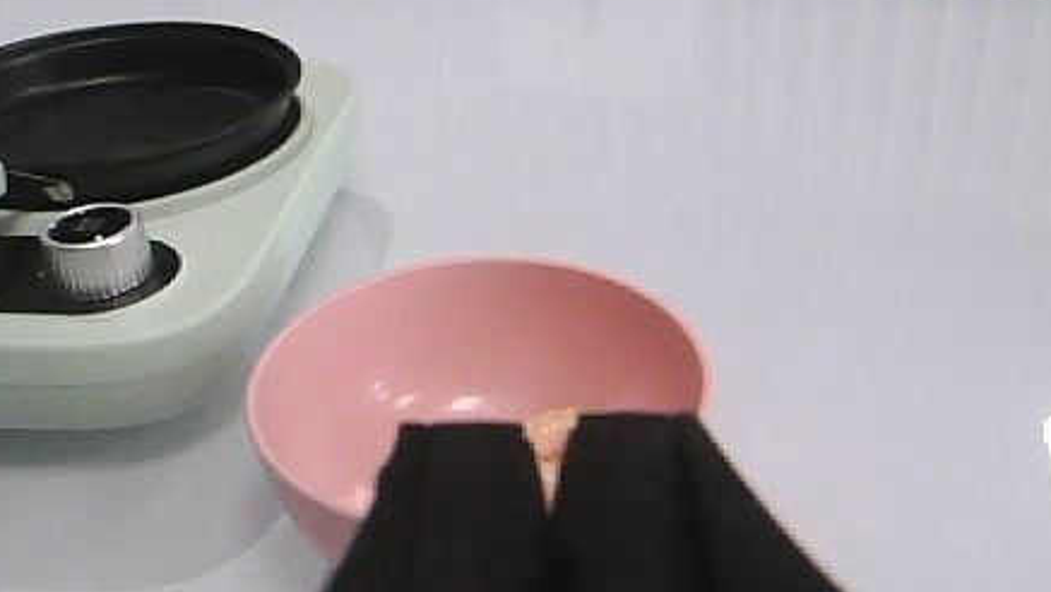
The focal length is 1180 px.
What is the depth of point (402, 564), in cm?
9.0
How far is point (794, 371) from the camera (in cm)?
43.9
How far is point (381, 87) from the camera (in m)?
0.71
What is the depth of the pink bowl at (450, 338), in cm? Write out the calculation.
Real size ≈ 12.9 cm
Edge pixels: (264, 454), (649, 297)
Size in pixels = √((649 - 264)² + (454 - 297)²) = 416 px
Distance = focal length × real size / size in pixels = 1180 × 12.9 / 416 = 36.6 cm
